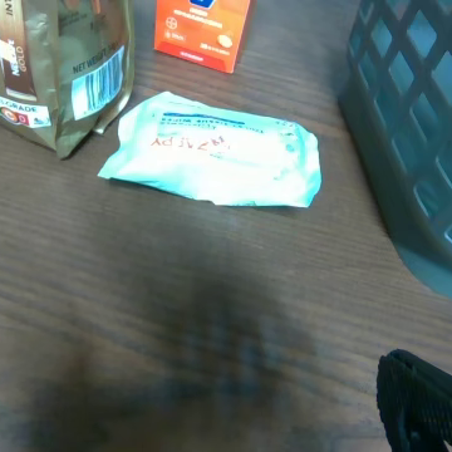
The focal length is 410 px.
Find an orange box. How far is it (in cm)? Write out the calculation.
Location: (197, 24)
Edges: (156, 30), (243, 36)
Size in the image = sqrt((243 - 156)^2 + (36 - 30)^2) = 87 px
Real size: about 6.7 cm
Depth = focal length * real size / size in the image = 410 * 6.7 / 87 = 31.6 cm
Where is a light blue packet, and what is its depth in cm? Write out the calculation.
Location: (225, 157)
Edges: (120, 131), (320, 178)
Size in the image = sqrt((320 - 120)^2 + (178 - 131)^2) = 205 px
Real size: about 12.6 cm
Depth = focal length * real size / size in the image = 410 * 12.6 / 205 = 25.2 cm
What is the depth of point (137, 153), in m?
0.237
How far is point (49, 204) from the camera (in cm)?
23.7
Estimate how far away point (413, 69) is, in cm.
22.0
